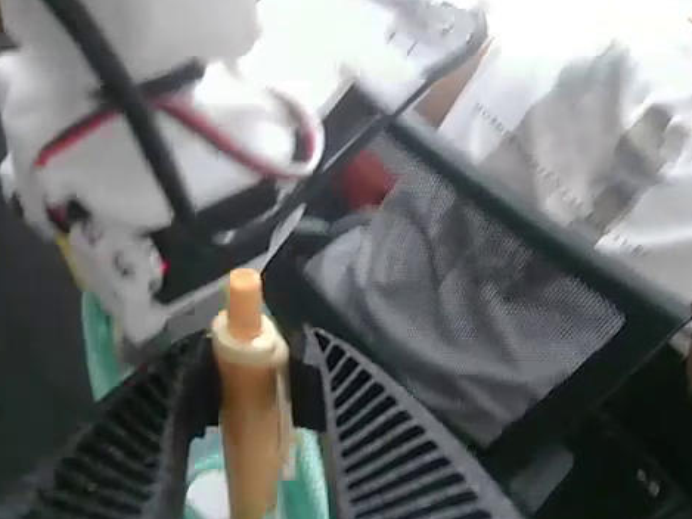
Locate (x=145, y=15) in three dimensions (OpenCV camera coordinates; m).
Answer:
(-0.031, -0.038, 0.103)

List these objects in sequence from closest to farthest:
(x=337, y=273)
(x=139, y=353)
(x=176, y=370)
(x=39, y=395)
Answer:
(x=176, y=370) → (x=139, y=353) → (x=39, y=395) → (x=337, y=273)

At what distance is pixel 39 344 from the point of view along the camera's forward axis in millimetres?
363

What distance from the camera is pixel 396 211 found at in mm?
629

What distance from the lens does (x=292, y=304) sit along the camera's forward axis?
555 mm

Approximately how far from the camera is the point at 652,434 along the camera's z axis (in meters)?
1.326

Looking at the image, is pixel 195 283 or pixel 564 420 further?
pixel 564 420

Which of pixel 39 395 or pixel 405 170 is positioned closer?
pixel 39 395

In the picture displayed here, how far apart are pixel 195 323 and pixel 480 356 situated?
1.543 feet

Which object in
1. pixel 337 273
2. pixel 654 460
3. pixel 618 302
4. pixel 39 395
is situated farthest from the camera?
pixel 654 460

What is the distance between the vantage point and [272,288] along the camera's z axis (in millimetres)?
557

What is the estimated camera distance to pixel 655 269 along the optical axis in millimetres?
649

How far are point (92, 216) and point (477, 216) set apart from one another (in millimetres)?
469

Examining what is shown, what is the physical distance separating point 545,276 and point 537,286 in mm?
13

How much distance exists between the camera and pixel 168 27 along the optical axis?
0.107m

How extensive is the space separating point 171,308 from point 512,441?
531 millimetres

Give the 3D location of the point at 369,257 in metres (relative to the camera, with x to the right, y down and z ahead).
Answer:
(0.023, -0.002, 0.652)

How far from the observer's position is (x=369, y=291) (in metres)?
0.649

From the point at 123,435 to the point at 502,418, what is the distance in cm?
55.1

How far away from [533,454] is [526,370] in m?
0.087

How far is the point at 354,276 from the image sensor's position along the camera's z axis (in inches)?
26.15

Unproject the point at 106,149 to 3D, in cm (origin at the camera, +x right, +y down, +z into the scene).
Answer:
(-4.7, -2.2, 12.9)

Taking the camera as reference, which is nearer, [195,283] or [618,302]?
[195,283]
